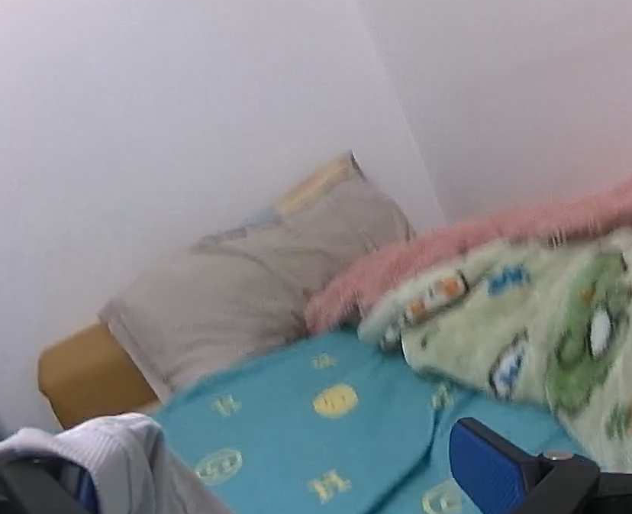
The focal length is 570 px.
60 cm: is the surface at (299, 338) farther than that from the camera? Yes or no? Yes
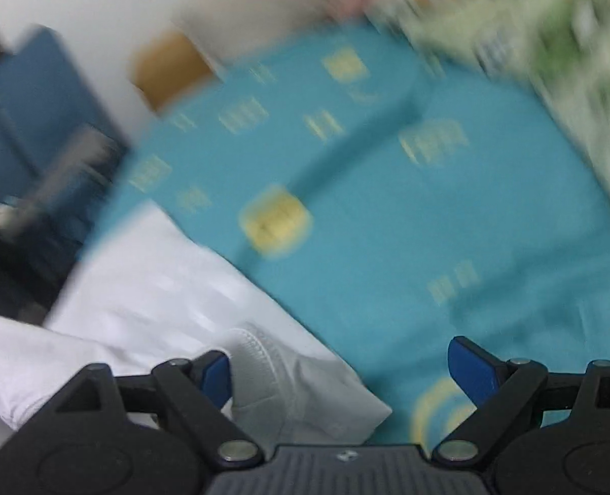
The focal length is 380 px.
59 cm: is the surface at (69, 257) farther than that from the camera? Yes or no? Yes
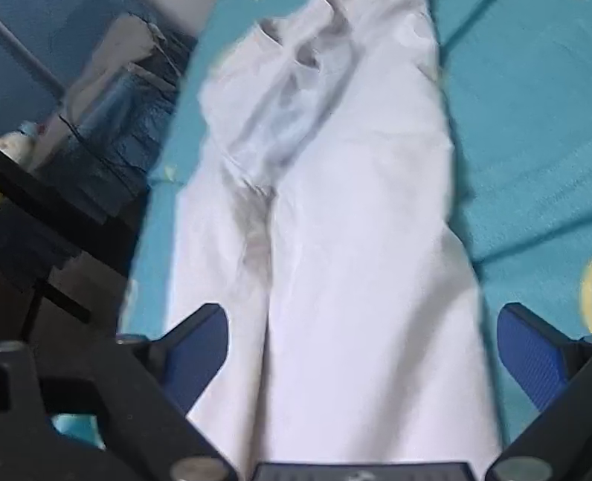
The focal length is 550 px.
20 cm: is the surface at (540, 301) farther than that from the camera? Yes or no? Yes
